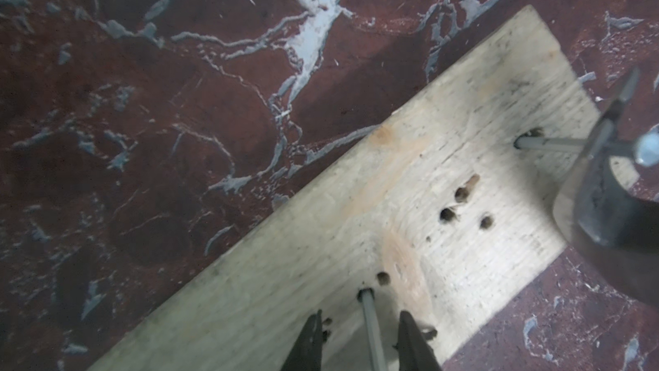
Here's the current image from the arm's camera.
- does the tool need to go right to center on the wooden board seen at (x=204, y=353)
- Nope.
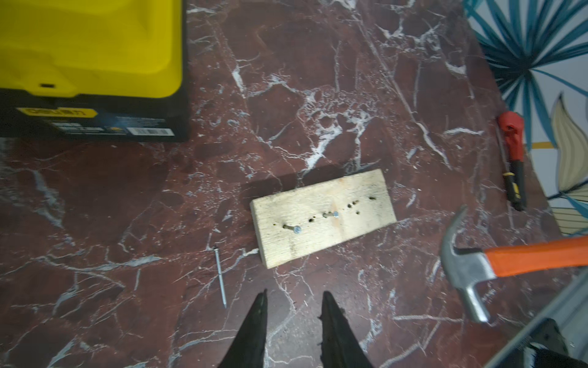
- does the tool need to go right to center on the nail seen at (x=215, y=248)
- Nope.
